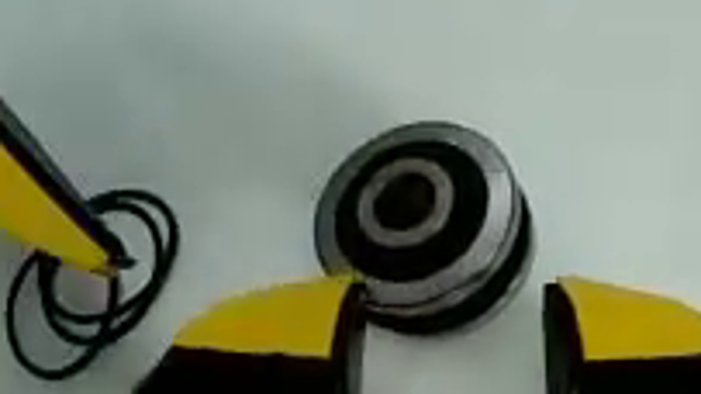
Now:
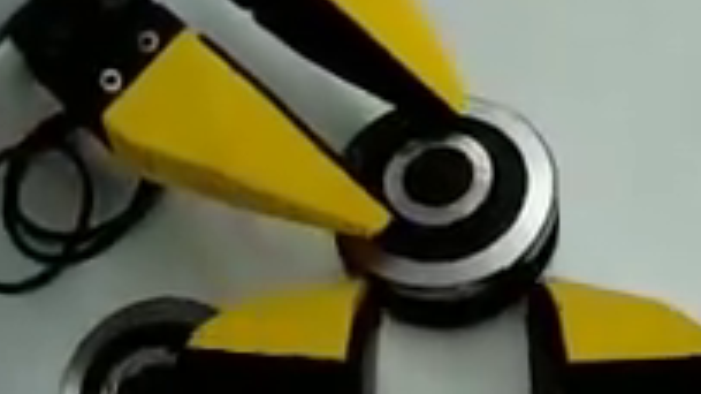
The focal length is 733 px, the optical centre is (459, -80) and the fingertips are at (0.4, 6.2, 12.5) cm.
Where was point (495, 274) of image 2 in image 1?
[469, 284]
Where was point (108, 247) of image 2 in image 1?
[140, 319]
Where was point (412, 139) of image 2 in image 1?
[378, 170]
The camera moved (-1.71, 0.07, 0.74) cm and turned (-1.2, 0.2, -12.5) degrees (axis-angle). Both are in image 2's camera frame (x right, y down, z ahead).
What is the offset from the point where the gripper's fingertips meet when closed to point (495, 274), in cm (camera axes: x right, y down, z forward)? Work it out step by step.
In image 1: (469, 284)
Lens distortion: significant, but it mostly cancels in the depth
With the camera's turn undone = (469, 284) rotated by (1.2, -0.2, 12.5) degrees = (390, 259)
Disparity in x = 390 - 495 = -105 px
Pixels from centre = 390 - 459 = -69 px
Depth = (focal length * move right - pixels from centre * move ahead) / disparity = (733 * (-1.71) - (-69) * 0.74) / (-105) = (-1253.43 - (-51.06)) / (-105) = -1202.37 / (-105) = 11.5 cm
Right of the camera ~ 0.6 cm
Down from the camera ~ 6.1 cm
From the fingertips = (right, down, depth) - fingertips = (0.6, 6.1, 11.5) - (0.4, 6.2, 12.5) = (0.2, -0.1, -1.0) cm
Between the fingers? yes
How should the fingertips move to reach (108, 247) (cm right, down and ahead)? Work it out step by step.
In image 1: (140, 319)
Lens distortion: too large to triangulate
Depth ~ 13.9 cm
Right of the camera ~ -7.8 cm
Down from the camera ~ 7.3 cm
From the fingertips = (right, down, depth) - fingertips = (-7.8, 7.3, 13.9) - (0.4, 6.2, 12.5) = (-8.2, 1.1, 1.4) cm
Between the fingers? no
